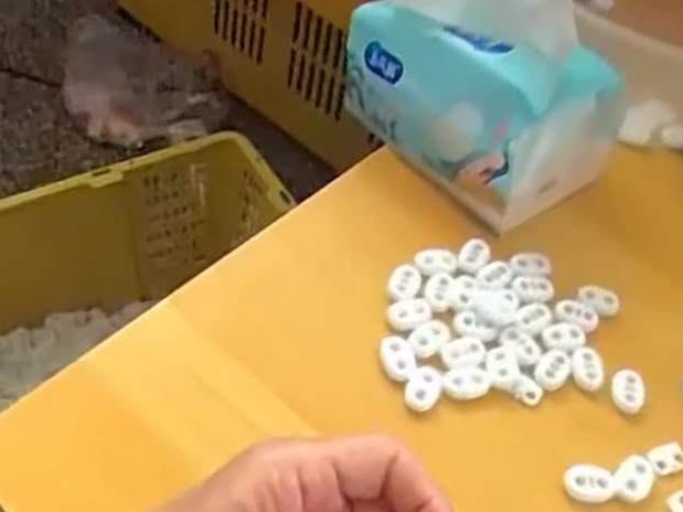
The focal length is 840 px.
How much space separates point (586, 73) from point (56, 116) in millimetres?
927

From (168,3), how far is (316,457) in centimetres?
105.1

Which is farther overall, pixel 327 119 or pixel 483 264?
pixel 327 119

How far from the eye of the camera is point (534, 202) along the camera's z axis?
0.458 m

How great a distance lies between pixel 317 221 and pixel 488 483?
154 mm

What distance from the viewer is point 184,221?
2.996 feet

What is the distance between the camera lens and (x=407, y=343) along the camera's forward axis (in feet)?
1.320

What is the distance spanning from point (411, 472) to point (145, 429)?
0.147m

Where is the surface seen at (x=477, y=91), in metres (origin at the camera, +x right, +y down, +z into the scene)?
(0.071, -0.086, 0.437)

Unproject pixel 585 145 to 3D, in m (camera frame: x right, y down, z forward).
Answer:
(0.138, -0.063, 0.471)

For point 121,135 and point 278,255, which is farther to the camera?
point 121,135

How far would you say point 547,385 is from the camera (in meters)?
0.403

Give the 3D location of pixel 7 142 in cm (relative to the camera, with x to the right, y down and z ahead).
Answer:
(-46.2, -15.7, 116.8)

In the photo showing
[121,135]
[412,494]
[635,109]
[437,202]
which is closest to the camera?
[412,494]

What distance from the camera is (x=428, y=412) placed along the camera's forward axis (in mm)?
386

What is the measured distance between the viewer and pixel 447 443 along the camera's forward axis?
377 mm

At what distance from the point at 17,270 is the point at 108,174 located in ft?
0.443

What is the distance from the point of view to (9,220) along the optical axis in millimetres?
796

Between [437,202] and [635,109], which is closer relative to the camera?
[437,202]

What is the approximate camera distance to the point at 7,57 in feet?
4.028

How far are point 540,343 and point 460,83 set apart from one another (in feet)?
0.467

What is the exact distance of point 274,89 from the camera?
1172mm

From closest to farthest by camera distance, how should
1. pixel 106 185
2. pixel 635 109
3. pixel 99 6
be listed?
pixel 635 109
pixel 106 185
pixel 99 6
